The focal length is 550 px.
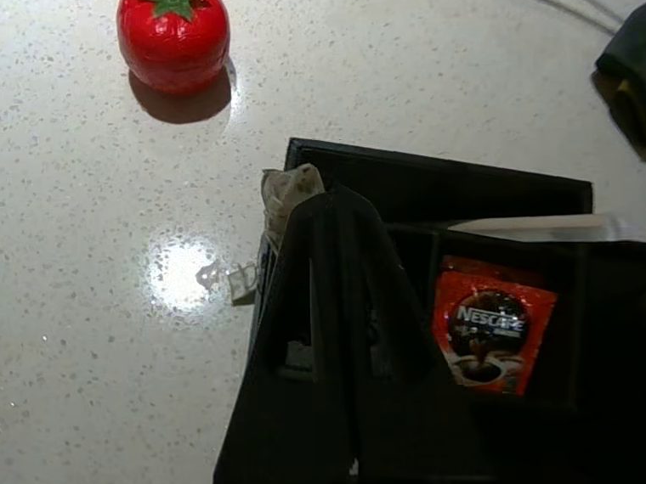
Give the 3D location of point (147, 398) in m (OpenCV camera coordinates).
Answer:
(-0.098, 0.087, 0.301)

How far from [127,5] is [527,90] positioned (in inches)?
11.39

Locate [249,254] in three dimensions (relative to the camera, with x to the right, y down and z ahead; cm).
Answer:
(-4.6, 0.7, 33.9)

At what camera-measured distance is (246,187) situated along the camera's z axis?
1.161ft

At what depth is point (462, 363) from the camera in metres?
0.311

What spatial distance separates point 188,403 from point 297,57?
0.251 m

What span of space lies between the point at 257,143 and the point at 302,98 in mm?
49

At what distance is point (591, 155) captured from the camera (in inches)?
16.16

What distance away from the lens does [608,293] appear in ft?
1.144

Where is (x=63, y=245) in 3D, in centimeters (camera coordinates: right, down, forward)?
(-15.7, 0.2, 32.1)

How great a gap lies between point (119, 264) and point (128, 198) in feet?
0.144

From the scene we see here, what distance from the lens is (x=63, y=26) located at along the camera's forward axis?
37.9cm

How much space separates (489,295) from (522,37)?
9.37 inches

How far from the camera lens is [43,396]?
29.1 cm

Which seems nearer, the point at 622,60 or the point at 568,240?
the point at 568,240

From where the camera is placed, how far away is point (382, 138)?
0.387m

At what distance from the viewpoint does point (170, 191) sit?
345 mm

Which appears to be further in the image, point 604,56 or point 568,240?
point 604,56

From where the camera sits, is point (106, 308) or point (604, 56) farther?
point (604, 56)

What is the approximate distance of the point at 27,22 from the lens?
37.7 centimetres

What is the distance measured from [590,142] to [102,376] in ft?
1.212
